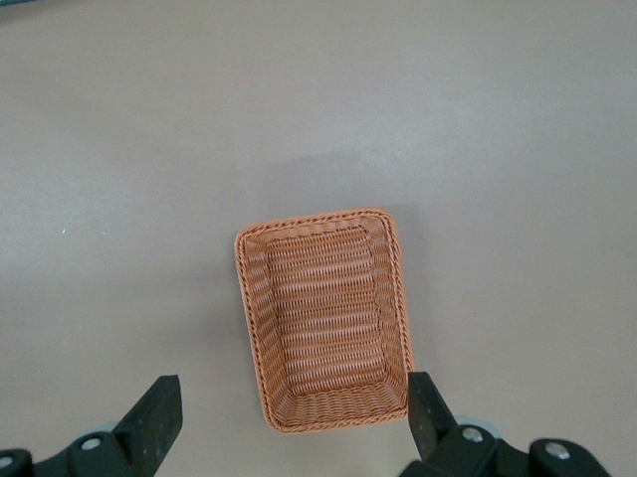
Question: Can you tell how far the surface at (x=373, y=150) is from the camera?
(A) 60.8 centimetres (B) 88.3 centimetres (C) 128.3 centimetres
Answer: A

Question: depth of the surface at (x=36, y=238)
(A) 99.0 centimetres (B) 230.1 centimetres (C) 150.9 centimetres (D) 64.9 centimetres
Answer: D

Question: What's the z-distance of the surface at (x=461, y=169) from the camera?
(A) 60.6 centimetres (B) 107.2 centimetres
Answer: A

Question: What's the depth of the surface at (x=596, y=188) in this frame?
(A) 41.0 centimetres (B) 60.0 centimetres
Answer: B

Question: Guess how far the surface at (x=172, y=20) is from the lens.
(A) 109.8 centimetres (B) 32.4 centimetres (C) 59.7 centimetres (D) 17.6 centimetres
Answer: C

